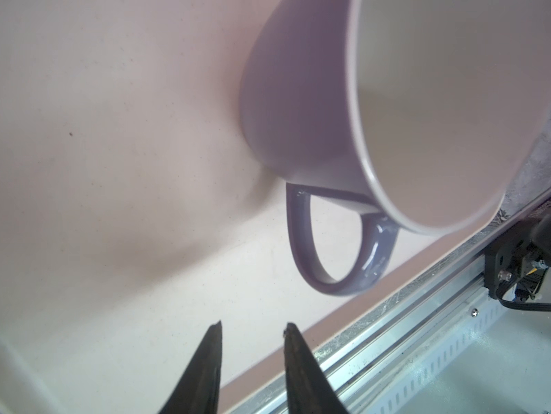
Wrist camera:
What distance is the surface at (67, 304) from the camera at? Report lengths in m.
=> Approx. 0.104 m.
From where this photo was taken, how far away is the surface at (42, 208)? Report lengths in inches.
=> Approx. 3.6 in.
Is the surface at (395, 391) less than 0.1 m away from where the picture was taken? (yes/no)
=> No.
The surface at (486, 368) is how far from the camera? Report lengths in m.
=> Approx. 0.353 m.
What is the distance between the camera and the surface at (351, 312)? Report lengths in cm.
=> Approx. 19.2 cm.
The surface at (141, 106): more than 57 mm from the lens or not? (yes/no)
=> Yes.
